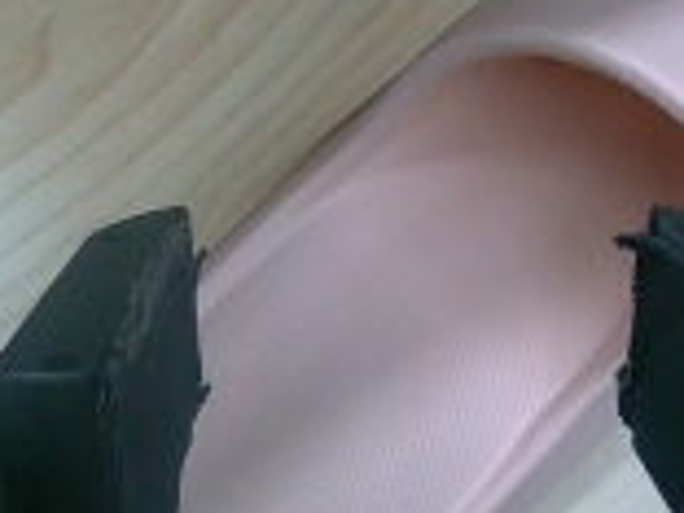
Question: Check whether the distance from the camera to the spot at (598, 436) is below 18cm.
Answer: nope

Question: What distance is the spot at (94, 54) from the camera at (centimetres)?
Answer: 25.8cm

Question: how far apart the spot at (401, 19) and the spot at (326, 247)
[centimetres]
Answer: 6.9cm

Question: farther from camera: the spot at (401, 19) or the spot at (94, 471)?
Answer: the spot at (401, 19)

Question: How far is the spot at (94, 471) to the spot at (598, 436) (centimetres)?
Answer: 17.9cm

